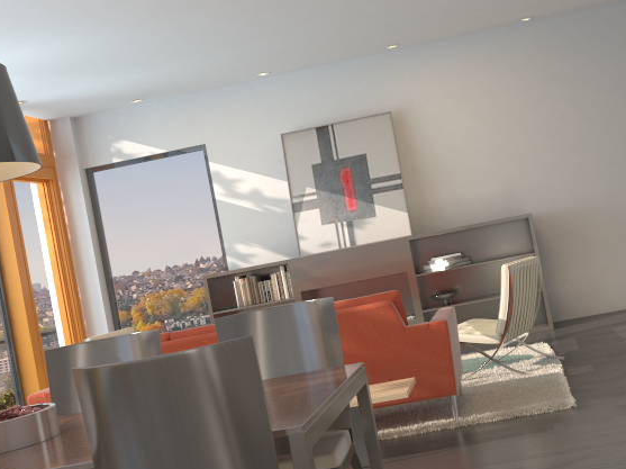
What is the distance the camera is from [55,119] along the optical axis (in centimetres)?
1114

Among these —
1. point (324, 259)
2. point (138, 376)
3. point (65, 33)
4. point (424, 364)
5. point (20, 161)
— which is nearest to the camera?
point (138, 376)

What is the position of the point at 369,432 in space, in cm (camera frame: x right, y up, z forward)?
(21, -72, 366)

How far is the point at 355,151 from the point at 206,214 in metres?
1.84

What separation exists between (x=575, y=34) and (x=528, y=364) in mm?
4384

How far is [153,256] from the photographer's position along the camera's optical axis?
11.2 metres

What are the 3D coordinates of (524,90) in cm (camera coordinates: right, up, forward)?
(222, 151, 1034)

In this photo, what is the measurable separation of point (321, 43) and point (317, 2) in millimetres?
1555

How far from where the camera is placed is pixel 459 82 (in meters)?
10.5

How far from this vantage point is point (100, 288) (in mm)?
11075

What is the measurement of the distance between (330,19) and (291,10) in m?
0.64

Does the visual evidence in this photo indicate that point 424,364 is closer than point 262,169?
Yes

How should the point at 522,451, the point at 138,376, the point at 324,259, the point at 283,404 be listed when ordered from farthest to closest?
the point at 324,259 > the point at 522,451 > the point at 283,404 > the point at 138,376

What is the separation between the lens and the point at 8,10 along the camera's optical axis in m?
6.85

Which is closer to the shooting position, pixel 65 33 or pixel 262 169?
pixel 65 33

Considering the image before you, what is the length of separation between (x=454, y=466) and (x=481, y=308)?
219 inches

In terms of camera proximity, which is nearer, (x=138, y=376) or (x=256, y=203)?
(x=138, y=376)

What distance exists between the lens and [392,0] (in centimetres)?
839

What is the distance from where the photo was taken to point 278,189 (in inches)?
427

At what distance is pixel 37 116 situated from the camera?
35.3 feet

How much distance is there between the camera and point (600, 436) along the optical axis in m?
4.83

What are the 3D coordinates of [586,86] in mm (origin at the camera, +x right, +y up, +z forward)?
(2851, 1550, 10216)

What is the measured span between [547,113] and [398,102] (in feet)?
5.19
